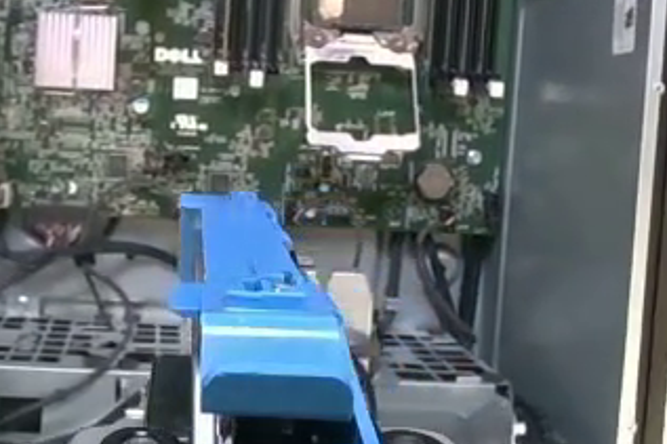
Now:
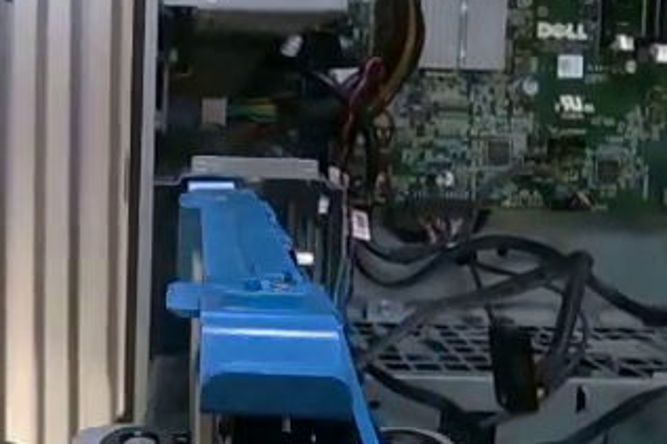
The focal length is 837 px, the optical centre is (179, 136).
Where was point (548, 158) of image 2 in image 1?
[163, 172]
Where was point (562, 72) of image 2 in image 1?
[178, 93]
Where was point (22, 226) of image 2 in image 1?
out of view
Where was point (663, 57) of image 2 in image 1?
[256, 83]
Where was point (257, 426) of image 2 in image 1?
on the gripper
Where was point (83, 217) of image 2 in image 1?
out of view
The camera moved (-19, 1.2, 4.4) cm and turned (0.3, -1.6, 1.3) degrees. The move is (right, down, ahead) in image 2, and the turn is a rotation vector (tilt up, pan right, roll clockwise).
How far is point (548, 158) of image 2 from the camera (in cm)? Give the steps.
Match in image 1: (163, 172)
Lens distortion: small
Corrected for the turn = (163, 172) rotated by (-0.3, 1.6, -1.3) degrees = (187, 176)
Parallax in x = 187 - 548 = -361 px
Pixels from centre = 187 - 179 = 8 px
Depth = (focal length * move right - pixels from centre * move ahead) / parallax = (837 * (-19) - 8 * 4.4) / (-361) = (-15903 - 35.2) / (-361) = -15938.2 / (-361) = 44.2 cm
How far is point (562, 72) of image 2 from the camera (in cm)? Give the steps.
Match in image 1: (178, 93)
Lens distortion: small
Corrected for the turn = (178, 93) rotated by (-0.3, 1.6, -1.3) degrees = (200, 97)
Parallax in x = 200 - 562 = -362 px
Pixels from centre = 200 - 179 = 21 px
Depth = (focal length * move right - pixels from centre * move ahead) / parallax = (837 * (-19) - 21 * 4.4) / (-362) = (-15903 - 92.4) / (-362) = -15995.4 / (-362) = 44.2 cm
